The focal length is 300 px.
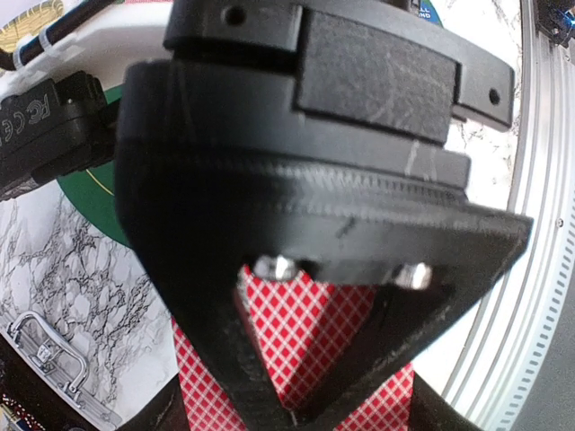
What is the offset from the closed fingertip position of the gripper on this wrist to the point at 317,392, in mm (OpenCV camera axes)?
(5, -9, -23)

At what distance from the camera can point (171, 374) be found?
0.787 feet

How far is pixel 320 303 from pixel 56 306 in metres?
0.31

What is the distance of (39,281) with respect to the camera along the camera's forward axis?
0.795ft

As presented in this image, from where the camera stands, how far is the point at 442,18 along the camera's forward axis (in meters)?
0.28

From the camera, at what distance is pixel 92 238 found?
248 mm

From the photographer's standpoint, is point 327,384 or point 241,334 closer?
point 241,334

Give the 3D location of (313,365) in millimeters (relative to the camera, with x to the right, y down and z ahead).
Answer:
(5, 35, 69)

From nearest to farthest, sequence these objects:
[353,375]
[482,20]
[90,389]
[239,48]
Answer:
[239,48] < [353,375] < [90,389] < [482,20]

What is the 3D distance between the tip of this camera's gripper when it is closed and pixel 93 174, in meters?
0.27

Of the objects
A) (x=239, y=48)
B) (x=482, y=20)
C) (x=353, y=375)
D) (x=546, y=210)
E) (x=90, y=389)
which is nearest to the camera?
(x=239, y=48)

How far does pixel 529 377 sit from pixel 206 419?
369mm

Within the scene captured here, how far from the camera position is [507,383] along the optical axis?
24.4 cm

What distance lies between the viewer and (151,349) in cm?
24.1

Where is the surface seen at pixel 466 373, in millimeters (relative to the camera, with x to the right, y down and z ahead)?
(175, 153, 245)

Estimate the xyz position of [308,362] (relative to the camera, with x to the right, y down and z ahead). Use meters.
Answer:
(0.004, 0.034, 0.069)

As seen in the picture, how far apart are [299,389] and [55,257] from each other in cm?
30.3

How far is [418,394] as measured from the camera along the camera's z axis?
72mm

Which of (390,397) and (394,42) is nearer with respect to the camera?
(394,42)

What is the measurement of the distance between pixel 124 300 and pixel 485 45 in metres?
0.49

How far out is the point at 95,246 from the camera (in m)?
0.25

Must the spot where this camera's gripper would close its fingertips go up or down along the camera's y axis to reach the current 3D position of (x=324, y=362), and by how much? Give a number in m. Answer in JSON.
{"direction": "up", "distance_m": 0.019}

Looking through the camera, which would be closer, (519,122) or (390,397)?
(390,397)

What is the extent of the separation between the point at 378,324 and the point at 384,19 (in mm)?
60

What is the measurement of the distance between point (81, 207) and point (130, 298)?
10.3cm

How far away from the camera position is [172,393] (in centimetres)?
6.9

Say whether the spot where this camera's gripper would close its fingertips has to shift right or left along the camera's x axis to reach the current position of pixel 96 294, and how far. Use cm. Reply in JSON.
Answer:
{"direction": "left", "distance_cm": 18.9}
